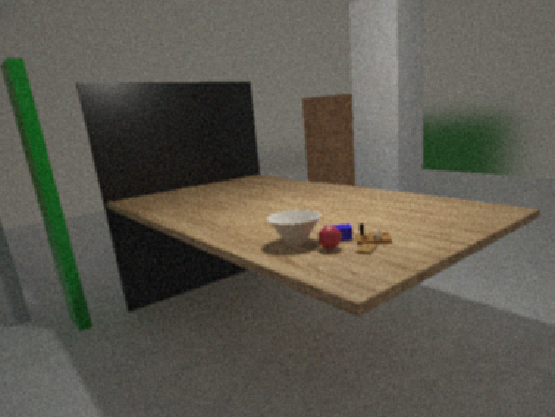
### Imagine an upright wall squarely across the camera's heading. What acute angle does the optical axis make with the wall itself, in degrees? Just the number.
77

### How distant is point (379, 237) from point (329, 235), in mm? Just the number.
152

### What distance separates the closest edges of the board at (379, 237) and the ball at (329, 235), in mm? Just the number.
48

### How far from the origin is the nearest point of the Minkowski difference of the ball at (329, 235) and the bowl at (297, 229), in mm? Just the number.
30

